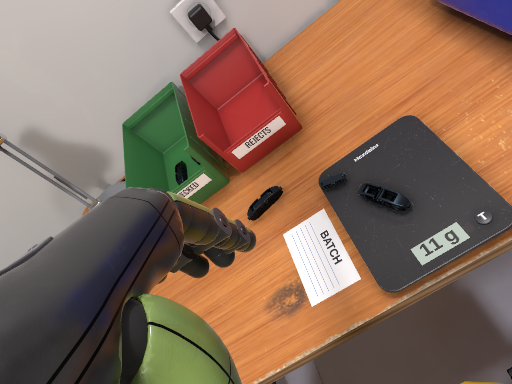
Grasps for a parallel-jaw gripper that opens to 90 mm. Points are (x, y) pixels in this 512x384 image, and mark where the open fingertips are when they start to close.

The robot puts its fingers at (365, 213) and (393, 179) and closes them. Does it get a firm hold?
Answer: Yes

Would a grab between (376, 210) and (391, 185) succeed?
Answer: Yes

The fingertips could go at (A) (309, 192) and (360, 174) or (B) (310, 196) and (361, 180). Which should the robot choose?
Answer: A

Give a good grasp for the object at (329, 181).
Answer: [[334, 170], [334, 193]]

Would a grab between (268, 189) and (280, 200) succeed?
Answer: Yes

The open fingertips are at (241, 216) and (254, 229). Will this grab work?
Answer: No

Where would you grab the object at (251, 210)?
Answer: [[256, 197], [276, 211]]

